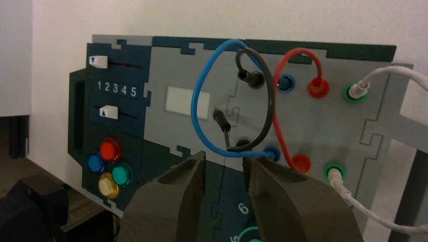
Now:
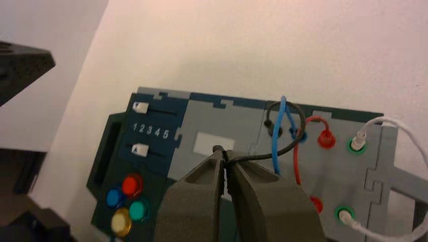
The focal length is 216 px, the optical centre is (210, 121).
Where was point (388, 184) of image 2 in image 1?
[390, 136]
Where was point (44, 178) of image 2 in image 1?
[35, 140]
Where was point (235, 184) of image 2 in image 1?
on the gripper
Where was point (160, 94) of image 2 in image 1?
[118, 42]
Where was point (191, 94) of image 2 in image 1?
[153, 39]
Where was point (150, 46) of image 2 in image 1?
out of view
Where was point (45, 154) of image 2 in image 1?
[28, 116]
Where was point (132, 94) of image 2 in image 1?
[88, 44]
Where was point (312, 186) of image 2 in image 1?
[299, 143]
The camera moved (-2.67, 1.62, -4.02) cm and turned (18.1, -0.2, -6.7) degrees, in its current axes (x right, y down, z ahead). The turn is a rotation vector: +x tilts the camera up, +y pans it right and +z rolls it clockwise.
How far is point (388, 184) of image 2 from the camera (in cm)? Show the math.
Match in image 1: (390, 136)
Lens distortion: small
With the camera's turn undone = (390, 136) rotated by (-18.1, 0.2, 6.7) degrees = (401, 233)
Parallax in y = 233 − 184 = 49 px
Pixels from centre = 233 − 121 = 112 px
Depth = (focal length × move down − pixels from centre × move ahead) / parallax = (216 × 1.62 − 112 × (-4.02)) / 49 = (349.92 − (-450.24)) / 49 = 800.16 / 49 = 16.3 cm
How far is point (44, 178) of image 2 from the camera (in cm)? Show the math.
Match in image 1: (35, 140)
Lens distortion: small
With the camera's turn undone = (35, 140) rotated by (-18.1, 0.2, 6.7) degrees = (20, 190)
Parallax in x = 20 − 44 = -24 px
Pixels from centre = 20 − 210 = -190 px
Depth = (focal length × move right − pixels from centre × move ahead) / parallax = (216 × (-2.67) − (-190) × (-4.02)) / (-24) = (-576.72 − 763.8) / (-24) = -1340.52 / (-24) = 55.9 cm
